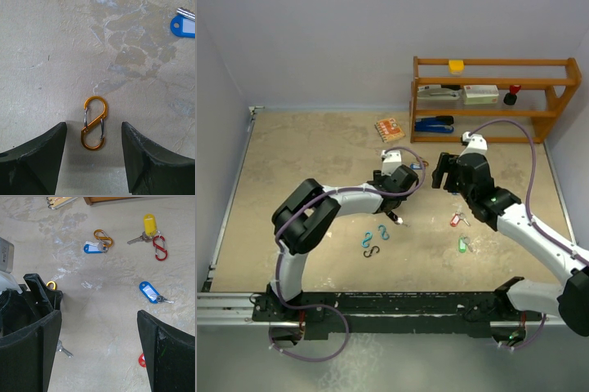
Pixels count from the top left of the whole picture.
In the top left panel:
What's the as-the-crow-flies distance from the table at x=31, y=61 to the blue-tagged key at x=191, y=26?
(1) 16.2cm
(2) 9.4cm
(1) 16.2cm
What's the as-the-crow-flies distance from the orange S-clip at x=94, y=122 to the surface at x=22, y=18?
(1) 8.5cm
(2) 12.5cm
(3) 18.3cm
(4) 27.0cm
(2) 12.5cm
What's the as-the-crow-flies distance from the surface at x=157, y=35 to the surface at x=53, y=64?
(1) 10.7cm
(2) 20.0cm
(1) 10.7cm
